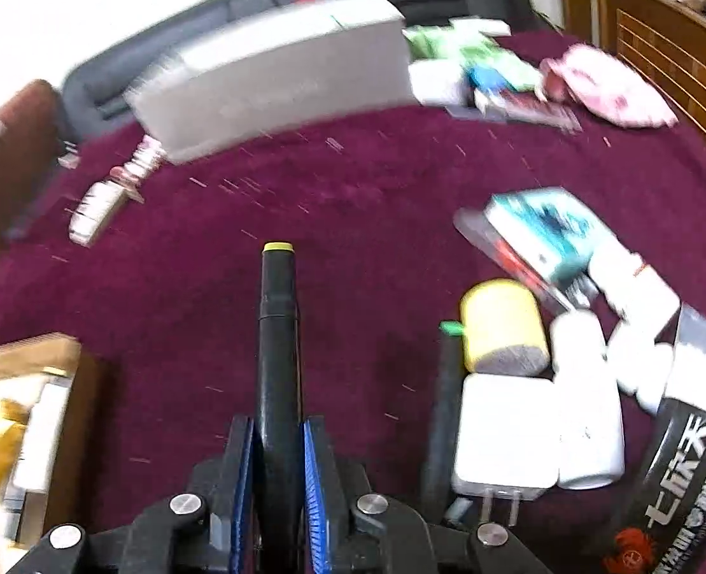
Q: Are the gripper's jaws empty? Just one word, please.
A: No
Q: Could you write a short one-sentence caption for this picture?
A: A gripper holds a dark pen-like item upright above a cloth-covered table scattered with small household objects.
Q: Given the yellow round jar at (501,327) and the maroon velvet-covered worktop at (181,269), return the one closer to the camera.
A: the yellow round jar
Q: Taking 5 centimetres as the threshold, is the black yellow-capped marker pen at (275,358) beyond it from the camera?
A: yes
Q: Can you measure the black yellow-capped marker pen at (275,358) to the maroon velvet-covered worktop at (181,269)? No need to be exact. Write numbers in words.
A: twenty centimetres
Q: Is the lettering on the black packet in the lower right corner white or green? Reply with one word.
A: White
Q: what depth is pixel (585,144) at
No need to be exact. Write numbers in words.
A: twenty-nine centimetres
